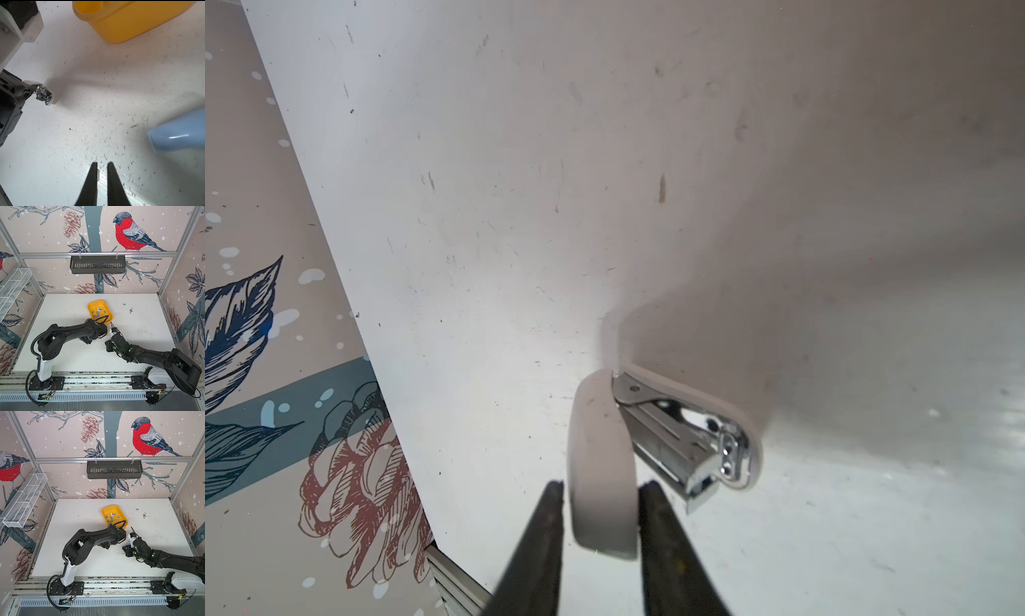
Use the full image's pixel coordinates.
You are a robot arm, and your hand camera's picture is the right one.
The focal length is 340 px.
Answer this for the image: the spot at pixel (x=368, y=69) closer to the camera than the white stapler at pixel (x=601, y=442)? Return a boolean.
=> False
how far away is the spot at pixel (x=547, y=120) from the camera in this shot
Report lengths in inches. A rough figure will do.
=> 5
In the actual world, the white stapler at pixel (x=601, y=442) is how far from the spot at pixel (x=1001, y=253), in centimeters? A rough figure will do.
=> 10
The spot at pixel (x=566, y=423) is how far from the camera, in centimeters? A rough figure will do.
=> 19
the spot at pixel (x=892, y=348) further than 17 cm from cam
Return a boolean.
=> False
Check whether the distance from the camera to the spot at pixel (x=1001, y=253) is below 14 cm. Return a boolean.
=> True
